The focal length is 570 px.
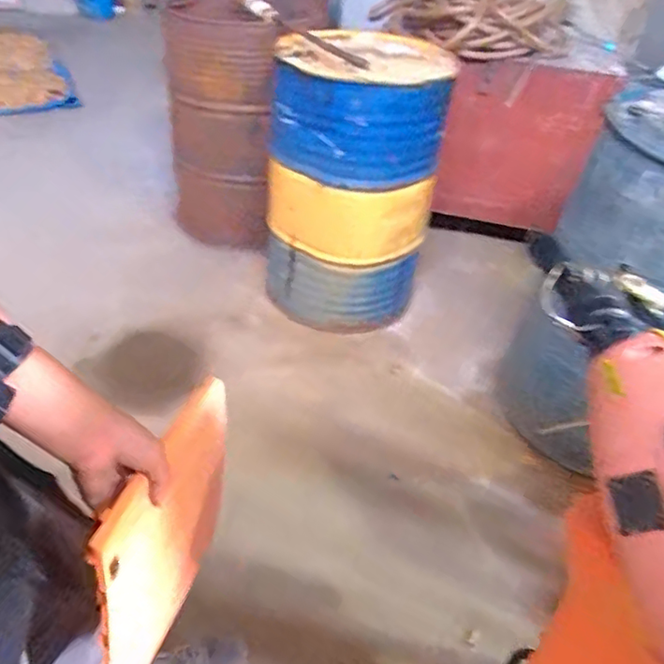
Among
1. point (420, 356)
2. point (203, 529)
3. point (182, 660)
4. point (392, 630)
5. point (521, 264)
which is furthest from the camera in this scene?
point (521, 264)

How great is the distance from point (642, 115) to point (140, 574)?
4.495 ft

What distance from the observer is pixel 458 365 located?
6.333ft

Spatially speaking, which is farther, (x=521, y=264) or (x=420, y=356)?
(x=521, y=264)

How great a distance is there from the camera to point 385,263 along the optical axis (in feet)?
6.182

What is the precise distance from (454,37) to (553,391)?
1266mm

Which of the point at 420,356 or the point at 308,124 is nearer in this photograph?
the point at 308,124

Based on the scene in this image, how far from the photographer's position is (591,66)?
6.691 feet

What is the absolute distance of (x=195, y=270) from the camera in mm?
2467

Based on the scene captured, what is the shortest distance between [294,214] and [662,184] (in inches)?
40.74

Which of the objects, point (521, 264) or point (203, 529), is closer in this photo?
point (203, 529)

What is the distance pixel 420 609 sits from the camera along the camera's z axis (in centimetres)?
137.9

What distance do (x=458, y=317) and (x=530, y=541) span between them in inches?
31.39

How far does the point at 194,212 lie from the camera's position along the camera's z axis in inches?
93.17

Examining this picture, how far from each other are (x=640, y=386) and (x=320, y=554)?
1146mm

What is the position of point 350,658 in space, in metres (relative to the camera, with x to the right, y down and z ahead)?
(0.040, 0.719, 1.307)

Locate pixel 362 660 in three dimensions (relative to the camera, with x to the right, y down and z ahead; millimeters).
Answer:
(67, 722, 1306)

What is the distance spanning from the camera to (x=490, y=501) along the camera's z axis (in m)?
1.596

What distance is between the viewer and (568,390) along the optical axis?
69.67 inches

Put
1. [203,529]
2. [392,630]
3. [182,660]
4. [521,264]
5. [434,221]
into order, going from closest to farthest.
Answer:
[203,529] < [182,660] < [392,630] < [521,264] < [434,221]

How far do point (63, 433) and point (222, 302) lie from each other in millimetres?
1794

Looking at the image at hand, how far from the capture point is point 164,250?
8.563ft

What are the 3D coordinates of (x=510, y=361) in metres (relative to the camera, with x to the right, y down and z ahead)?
(0.587, 0.093, 1.912)
